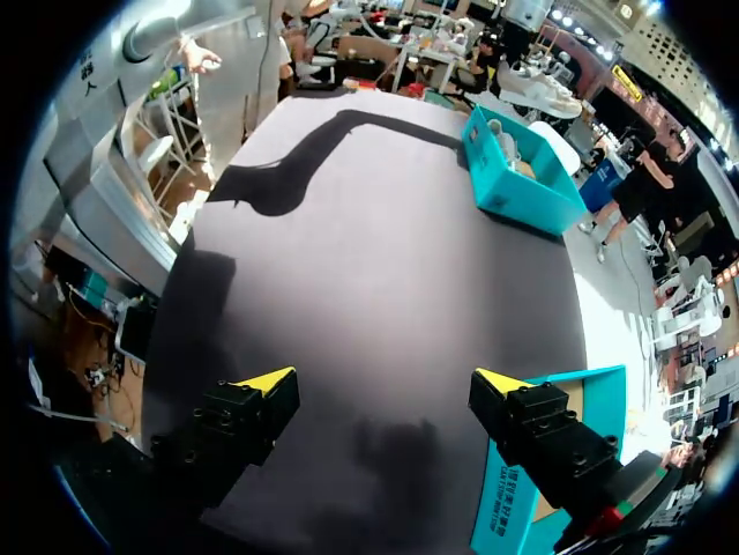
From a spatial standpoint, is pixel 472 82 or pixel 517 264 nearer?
pixel 517 264

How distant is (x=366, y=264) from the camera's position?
433 millimetres

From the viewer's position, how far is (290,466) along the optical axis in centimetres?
27.2

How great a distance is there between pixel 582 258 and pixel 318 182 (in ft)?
2.646

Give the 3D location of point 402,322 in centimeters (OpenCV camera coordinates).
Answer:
(2.7, 6.3, 40.3)

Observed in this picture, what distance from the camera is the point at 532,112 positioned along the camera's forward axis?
263.3 cm

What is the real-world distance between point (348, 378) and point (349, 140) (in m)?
0.581

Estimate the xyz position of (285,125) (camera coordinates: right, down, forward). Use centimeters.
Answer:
(-29.8, -47.2, 56.8)

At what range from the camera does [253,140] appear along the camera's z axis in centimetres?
52.1

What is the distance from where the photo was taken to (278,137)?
21.25 inches

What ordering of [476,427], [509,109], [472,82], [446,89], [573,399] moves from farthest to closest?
[509,109] → [446,89] → [472,82] → [573,399] → [476,427]

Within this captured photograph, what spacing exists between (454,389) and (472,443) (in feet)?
0.361

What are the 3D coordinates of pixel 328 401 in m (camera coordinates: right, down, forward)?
(-0.086, 0.176, 0.328)

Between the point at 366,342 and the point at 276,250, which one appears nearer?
the point at 366,342

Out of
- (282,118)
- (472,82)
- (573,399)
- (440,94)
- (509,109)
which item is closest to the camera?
(573,399)

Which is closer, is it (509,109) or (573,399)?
(573,399)

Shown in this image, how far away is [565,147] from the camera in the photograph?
3.291 feet

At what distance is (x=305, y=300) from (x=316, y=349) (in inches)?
3.32

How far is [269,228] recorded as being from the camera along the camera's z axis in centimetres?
42.3

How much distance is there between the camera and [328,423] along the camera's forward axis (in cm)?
31.4

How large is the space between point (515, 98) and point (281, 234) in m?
0.655

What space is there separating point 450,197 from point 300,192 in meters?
0.349

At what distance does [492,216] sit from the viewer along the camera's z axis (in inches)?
21.87
